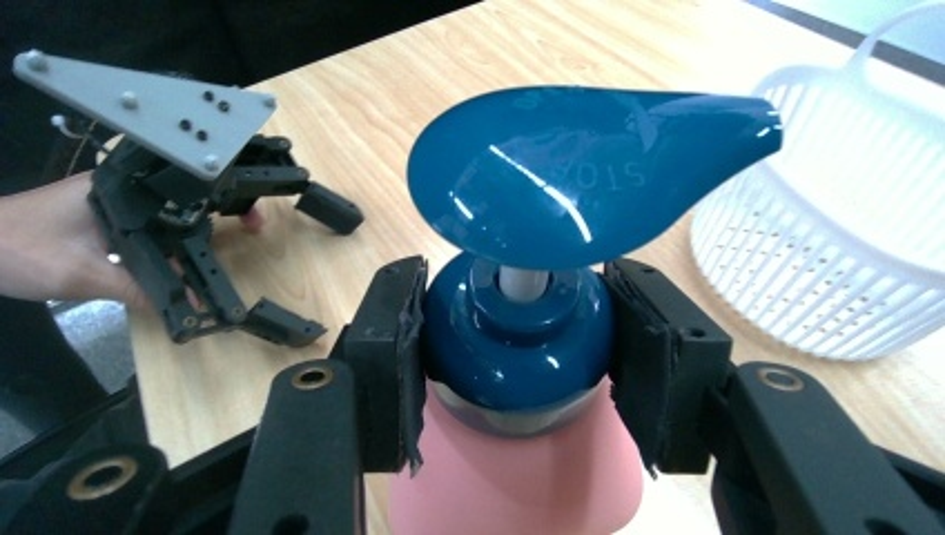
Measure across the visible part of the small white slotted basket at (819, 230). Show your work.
Real size: about 15.4 cm
Opposite edges: (817, 67), (817, 353)
Size in the image = 353 - 67 = 286 px
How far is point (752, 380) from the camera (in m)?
0.065
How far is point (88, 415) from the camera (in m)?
0.427
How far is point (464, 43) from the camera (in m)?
0.471
